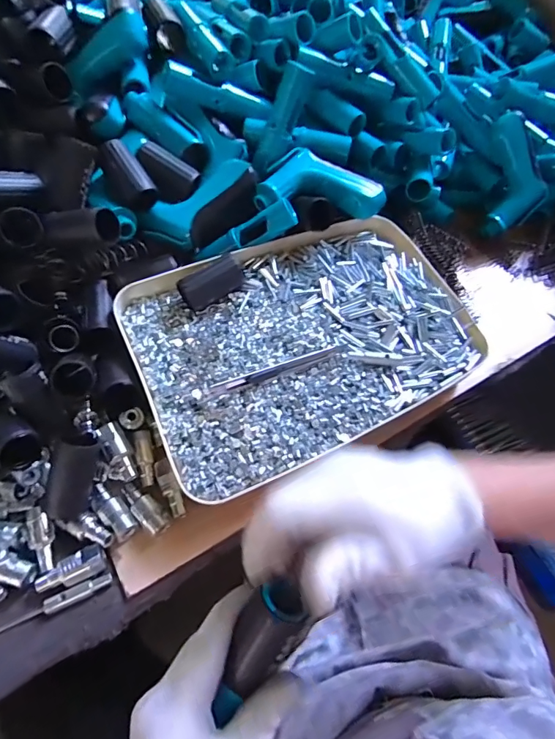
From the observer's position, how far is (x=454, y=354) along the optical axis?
1.421ft

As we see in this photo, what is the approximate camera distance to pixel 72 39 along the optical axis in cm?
44.9

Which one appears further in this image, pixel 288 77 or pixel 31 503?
pixel 288 77

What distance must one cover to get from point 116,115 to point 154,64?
92 millimetres

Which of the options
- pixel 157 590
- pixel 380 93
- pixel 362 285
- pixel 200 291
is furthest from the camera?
pixel 380 93

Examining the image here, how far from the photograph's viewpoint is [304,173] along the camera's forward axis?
0.469 m

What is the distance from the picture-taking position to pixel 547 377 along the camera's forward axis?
0.708 meters

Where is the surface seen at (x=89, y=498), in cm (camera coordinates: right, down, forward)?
(-16.3, 11.2, 38.1)

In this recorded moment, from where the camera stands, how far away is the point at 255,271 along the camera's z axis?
461 millimetres

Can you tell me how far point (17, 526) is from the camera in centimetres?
36.3

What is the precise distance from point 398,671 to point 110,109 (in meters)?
0.620

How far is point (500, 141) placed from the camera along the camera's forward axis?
0.543 m

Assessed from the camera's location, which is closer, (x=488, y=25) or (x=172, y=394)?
(x=172, y=394)

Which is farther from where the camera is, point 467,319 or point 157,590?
point 467,319

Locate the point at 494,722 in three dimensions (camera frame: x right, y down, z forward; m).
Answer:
(0.134, 0.218, 0.270)

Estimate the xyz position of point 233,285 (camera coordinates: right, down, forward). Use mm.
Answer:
(-43, -82, 430)

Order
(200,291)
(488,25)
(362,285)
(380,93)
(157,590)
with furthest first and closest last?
(488,25)
(380,93)
(362,285)
(200,291)
(157,590)

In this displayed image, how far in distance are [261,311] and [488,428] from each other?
49.6 centimetres

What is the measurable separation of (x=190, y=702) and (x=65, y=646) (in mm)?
146

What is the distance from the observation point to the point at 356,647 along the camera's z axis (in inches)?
20.53

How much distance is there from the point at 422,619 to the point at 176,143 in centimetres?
59.3

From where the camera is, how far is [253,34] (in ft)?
1.623

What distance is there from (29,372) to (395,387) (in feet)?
1.027
